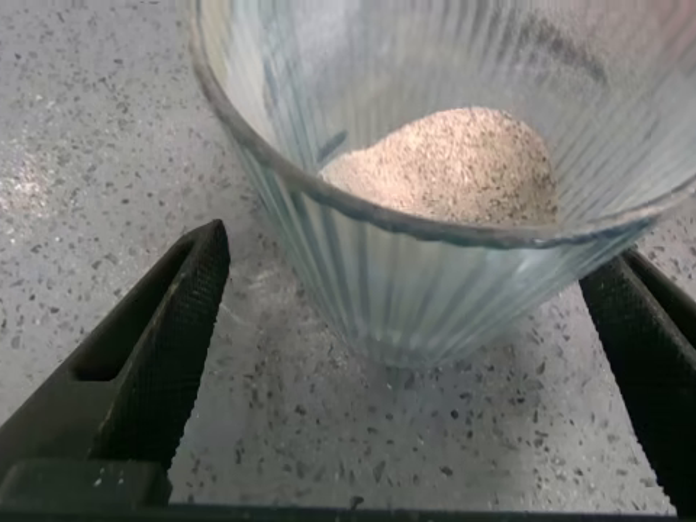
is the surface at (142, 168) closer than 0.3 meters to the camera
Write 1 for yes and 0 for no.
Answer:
1
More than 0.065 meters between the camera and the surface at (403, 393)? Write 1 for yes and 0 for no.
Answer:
1
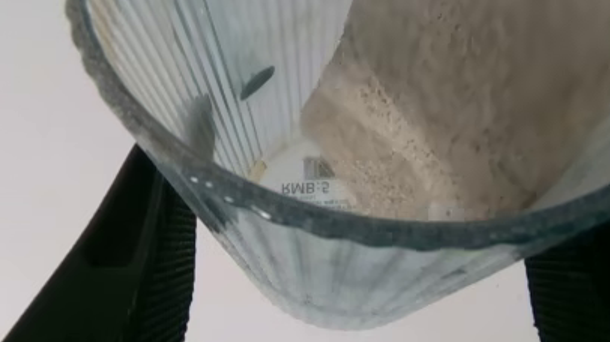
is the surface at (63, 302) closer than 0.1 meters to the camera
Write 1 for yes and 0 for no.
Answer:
1
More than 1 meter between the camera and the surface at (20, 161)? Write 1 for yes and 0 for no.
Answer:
0
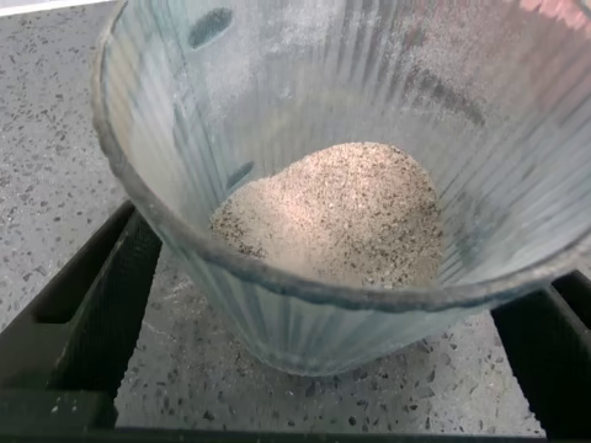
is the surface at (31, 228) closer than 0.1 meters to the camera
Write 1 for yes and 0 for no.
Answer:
0
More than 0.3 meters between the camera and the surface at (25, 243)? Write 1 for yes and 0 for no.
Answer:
0
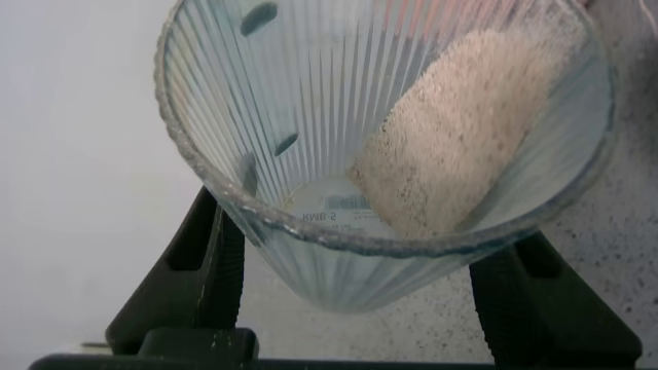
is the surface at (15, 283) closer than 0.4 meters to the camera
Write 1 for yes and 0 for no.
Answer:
0
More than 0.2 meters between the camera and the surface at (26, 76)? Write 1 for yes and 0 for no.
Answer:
1
